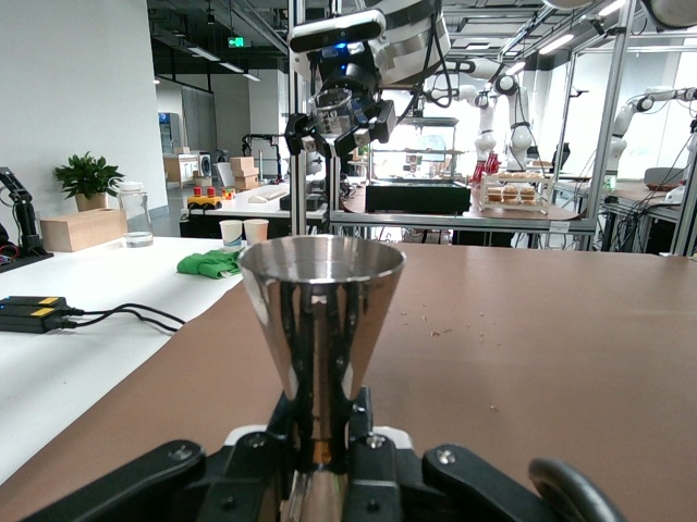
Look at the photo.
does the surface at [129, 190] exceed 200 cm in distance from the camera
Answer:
No.
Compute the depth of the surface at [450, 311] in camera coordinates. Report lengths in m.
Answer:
0.802 m.
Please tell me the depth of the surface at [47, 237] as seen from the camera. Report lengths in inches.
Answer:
47.5 in.
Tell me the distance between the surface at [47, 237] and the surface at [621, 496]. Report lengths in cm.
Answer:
142.3 cm.
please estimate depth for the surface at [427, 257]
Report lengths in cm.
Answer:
118.5 cm.
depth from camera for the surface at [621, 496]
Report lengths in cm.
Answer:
38.1 cm.
